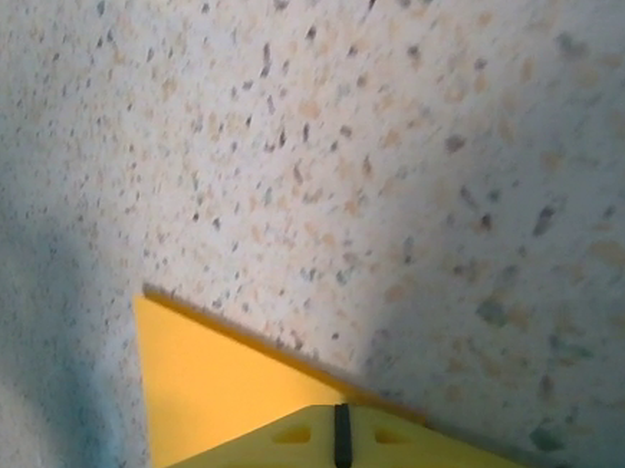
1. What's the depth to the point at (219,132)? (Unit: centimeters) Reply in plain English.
The z-distance from the camera to the point at (219,132) is 11.6 centimeters.
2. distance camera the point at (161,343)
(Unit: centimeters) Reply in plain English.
Relative to the camera, the point at (161,343) sits at a depth of 14.7 centimeters.
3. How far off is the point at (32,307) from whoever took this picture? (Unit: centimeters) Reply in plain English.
The point at (32,307) is at a depth of 24.0 centimeters.
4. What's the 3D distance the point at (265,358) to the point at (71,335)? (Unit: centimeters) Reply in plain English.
Measured point to point, the point at (265,358) and the point at (71,335) are 12.2 centimeters apart.
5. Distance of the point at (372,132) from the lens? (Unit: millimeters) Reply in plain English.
The distance between the lens and the point at (372,132) is 85 millimeters.
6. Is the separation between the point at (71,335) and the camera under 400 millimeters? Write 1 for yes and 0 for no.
1
